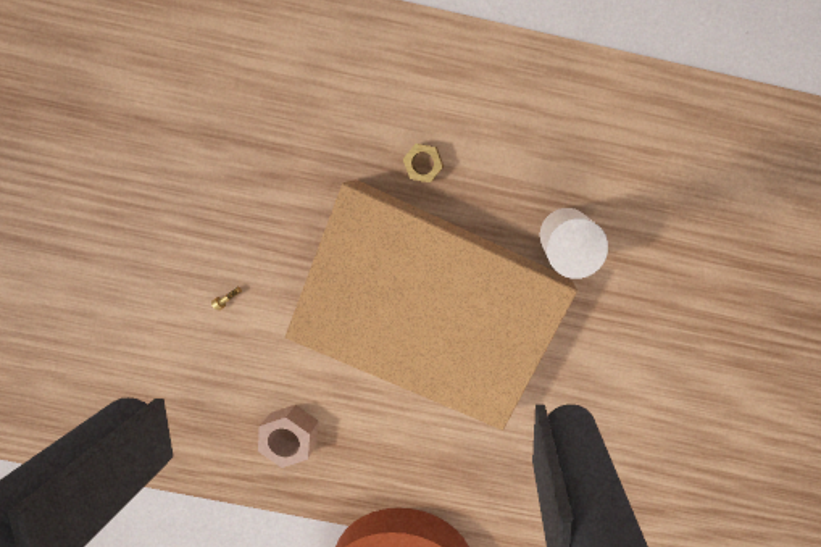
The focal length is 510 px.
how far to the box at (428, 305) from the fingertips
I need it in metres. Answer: 0.163
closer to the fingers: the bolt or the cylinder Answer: cylinder
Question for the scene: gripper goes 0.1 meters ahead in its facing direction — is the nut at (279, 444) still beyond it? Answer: Yes.
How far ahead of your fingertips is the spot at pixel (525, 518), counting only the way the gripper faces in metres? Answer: 0.189
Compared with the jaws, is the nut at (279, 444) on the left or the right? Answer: left
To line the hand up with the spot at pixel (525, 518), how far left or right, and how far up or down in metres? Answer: 0.062 right and 0.182 down
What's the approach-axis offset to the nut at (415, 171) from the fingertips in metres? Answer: 0.180
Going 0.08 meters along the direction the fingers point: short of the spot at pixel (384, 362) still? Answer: Yes.
